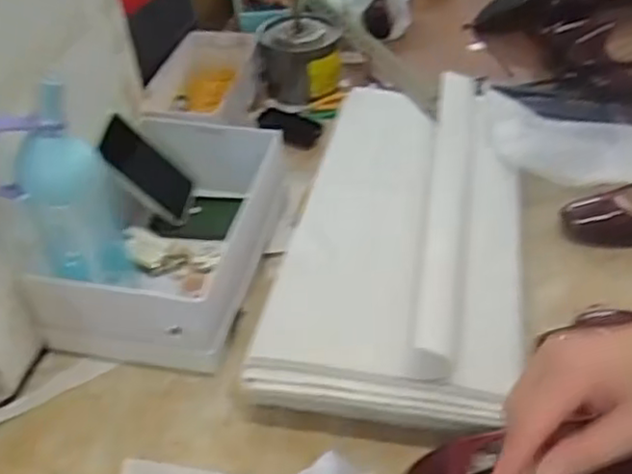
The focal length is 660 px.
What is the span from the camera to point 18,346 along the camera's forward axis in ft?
2.376

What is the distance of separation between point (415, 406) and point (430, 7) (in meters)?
1.040

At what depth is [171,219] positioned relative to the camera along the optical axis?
0.890 m

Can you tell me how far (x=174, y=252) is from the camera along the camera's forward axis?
0.863m

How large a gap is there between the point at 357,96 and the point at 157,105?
0.306 m

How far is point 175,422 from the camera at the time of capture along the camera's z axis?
70.7 centimetres

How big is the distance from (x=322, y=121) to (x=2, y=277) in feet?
1.901

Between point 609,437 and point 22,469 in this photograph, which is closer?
point 609,437

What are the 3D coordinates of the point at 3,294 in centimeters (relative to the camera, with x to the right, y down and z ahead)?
(-31.0, 5.6, 68.8)

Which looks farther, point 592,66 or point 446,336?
point 592,66

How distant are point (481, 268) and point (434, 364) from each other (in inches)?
10.07

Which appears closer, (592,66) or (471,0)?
(592,66)

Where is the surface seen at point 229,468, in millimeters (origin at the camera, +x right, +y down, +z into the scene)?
(-85, 231, 680)

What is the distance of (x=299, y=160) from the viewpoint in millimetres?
1047

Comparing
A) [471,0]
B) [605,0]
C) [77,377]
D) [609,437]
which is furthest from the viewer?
[471,0]

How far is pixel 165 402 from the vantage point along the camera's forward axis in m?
0.729

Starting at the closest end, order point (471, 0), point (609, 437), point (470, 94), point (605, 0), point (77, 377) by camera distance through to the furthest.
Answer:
1. point (609, 437)
2. point (77, 377)
3. point (470, 94)
4. point (605, 0)
5. point (471, 0)

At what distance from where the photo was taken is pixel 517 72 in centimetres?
124.5

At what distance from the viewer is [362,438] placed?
2.231 ft

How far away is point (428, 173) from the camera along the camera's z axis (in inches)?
35.04

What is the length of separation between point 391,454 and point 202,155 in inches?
18.58

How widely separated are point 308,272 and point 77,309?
279mm

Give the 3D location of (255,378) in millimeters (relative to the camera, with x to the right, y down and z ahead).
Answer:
(-59, 140, 670)
